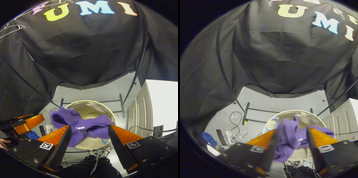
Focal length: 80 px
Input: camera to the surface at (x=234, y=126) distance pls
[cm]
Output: 79.9cm
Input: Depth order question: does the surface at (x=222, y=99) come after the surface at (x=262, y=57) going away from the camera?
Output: Yes
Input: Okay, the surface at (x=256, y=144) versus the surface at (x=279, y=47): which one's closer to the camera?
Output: The surface at (x=256, y=144)
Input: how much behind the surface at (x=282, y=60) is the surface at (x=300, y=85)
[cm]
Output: 10.8cm
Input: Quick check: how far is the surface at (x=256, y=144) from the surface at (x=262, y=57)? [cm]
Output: 82.3cm
